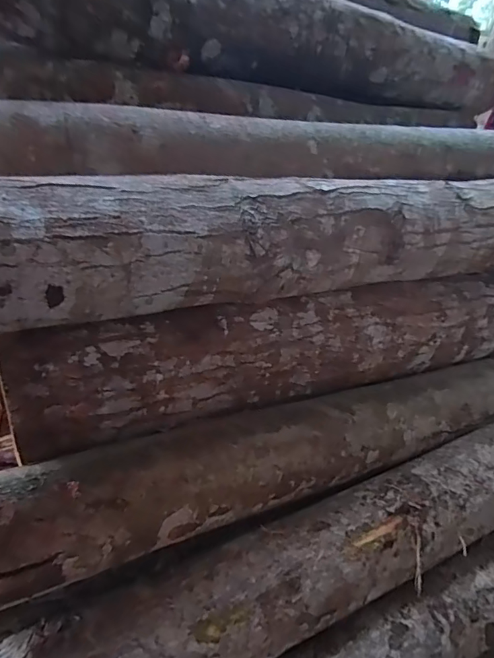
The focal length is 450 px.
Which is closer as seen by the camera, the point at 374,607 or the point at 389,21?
the point at 374,607

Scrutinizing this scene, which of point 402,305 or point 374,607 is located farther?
point 402,305

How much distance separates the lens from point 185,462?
0.468m

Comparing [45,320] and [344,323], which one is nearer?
[45,320]

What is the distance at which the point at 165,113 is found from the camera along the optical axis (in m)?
0.576

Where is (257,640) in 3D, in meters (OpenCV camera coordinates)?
(0.010, 0.302, 0.418)

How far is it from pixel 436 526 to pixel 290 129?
1.880ft

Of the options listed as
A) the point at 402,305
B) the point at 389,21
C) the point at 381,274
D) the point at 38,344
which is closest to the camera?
the point at 38,344

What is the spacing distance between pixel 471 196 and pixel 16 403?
691 millimetres

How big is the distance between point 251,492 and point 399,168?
1.863 ft

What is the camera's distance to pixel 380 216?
59.9 cm

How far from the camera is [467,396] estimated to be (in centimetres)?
74.5

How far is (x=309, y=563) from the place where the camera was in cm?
47.0

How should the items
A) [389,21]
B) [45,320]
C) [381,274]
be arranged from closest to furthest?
1. [45,320]
2. [381,274]
3. [389,21]

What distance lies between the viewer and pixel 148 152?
55.1 centimetres

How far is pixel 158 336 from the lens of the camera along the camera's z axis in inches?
20.68

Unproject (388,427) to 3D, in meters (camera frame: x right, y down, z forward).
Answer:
(0.195, 0.140, 0.628)

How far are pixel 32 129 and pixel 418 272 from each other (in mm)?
547

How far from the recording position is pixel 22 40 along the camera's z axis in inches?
23.51

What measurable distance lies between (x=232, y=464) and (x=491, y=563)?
1.235 ft

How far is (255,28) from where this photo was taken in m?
0.728

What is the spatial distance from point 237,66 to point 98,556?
725 mm

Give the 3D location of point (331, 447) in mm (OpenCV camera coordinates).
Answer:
(105, 153, 569)
